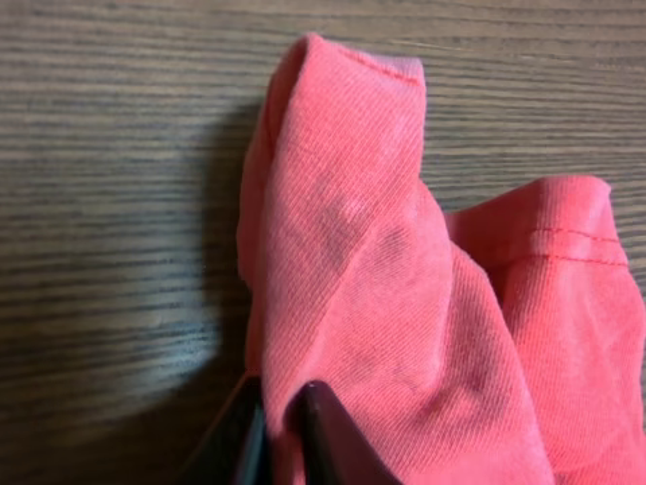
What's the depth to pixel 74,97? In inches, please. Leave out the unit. 4.0
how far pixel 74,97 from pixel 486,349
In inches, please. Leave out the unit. 4.6
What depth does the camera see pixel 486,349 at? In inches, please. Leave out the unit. 4.2
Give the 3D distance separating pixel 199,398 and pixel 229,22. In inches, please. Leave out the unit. 4.0
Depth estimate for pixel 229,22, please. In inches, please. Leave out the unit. 4.8
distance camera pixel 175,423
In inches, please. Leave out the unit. 3.9
